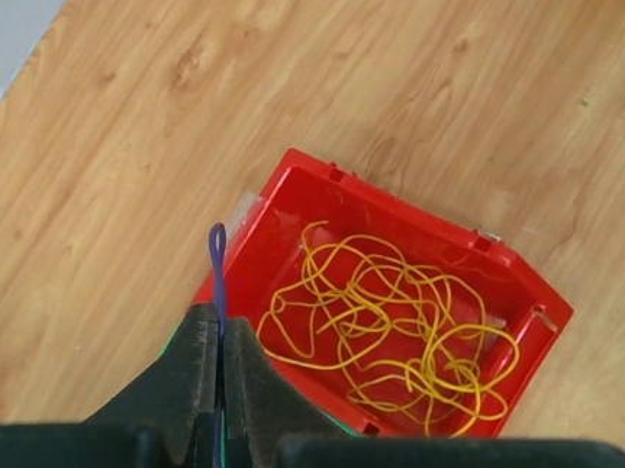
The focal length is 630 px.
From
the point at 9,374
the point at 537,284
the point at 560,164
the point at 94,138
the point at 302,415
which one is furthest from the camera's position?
the point at 94,138

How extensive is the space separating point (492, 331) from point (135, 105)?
0.32 meters

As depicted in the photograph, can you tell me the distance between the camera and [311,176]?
0.37 meters

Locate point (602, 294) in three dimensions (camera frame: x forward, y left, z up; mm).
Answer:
(398, -170, -37)

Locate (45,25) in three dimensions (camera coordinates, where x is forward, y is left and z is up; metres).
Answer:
(0.535, 0.239, 0.187)

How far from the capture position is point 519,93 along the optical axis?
17.36 inches

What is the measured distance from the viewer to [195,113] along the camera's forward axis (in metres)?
0.48

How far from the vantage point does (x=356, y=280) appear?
1.356ft

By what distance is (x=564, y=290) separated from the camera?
1.320 feet

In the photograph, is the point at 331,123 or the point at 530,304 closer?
the point at 530,304

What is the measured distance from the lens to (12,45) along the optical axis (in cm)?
51.4

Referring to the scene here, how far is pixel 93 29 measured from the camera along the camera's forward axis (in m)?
0.53

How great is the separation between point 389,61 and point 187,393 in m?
0.41

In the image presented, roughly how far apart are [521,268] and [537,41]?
188mm

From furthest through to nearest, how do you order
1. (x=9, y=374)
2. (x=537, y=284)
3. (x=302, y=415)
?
(x=9, y=374) → (x=537, y=284) → (x=302, y=415)

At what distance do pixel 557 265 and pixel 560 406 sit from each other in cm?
8.4

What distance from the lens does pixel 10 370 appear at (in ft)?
1.50

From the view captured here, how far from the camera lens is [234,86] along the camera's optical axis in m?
0.48

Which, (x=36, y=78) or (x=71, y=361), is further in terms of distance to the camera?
(x=36, y=78)

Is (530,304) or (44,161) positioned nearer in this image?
(530,304)

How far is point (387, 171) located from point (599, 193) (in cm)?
13.0

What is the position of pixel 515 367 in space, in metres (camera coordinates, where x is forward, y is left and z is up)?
(0.355, -0.108, -0.073)

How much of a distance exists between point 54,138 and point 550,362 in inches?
16.00
